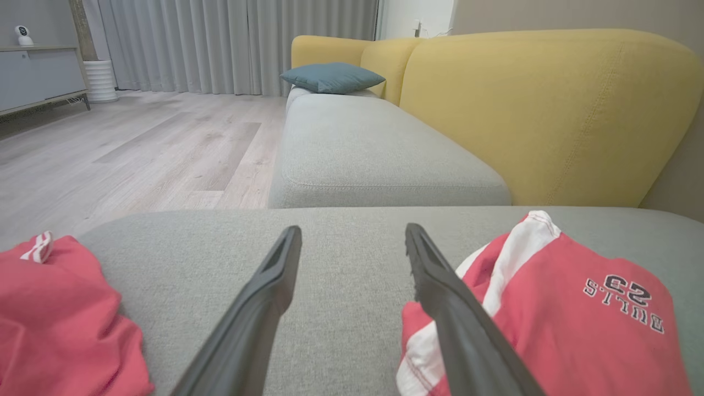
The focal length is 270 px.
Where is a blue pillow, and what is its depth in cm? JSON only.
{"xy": [338, 77], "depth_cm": 151.8}
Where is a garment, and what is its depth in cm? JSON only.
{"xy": [580, 309], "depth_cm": 19.7}
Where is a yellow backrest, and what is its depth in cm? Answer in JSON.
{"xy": [565, 103], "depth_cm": 54.2}
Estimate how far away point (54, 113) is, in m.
2.020
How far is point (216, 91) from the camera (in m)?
3.222
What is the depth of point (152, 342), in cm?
19.3
